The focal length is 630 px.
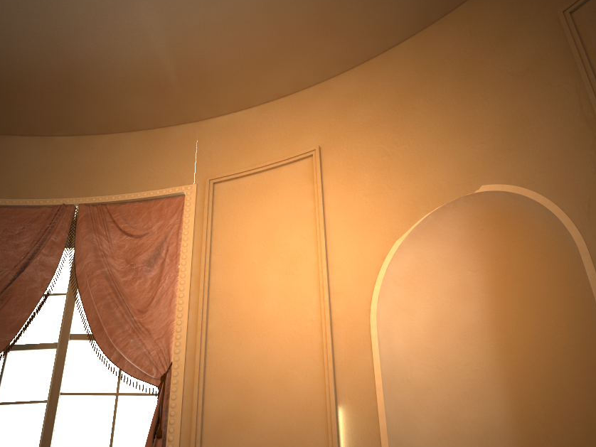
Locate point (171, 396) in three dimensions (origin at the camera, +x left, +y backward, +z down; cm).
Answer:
(60, -298, 83)

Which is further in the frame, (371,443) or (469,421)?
(469,421)

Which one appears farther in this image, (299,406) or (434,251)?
(434,251)

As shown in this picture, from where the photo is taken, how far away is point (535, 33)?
2.85m

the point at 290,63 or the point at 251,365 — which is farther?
the point at 290,63

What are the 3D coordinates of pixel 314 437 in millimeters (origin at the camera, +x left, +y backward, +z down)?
(-68, -2637, 906)

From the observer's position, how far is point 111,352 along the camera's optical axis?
3.21 metres

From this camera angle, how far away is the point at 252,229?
337 cm

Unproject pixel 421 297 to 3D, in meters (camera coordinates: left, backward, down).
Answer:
(-0.58, -2.96, 0.35)

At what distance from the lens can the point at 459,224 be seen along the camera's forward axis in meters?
2.91

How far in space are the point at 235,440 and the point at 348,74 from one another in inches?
82.2

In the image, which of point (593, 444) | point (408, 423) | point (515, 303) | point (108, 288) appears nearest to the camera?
point (593, 444)

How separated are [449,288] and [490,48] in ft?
3.80

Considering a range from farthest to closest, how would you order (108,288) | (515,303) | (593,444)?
(108,288)
(515,303)
(593,444)

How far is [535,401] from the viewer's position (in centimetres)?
264

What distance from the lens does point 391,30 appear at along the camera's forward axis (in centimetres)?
342

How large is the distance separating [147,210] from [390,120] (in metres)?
1.48

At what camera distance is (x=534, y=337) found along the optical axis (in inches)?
109

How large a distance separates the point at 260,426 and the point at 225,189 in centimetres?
139

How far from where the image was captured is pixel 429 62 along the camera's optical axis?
3.28 meters

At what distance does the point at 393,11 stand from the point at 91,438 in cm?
265

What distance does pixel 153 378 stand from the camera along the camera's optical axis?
3086 mm

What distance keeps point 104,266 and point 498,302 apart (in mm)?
2094
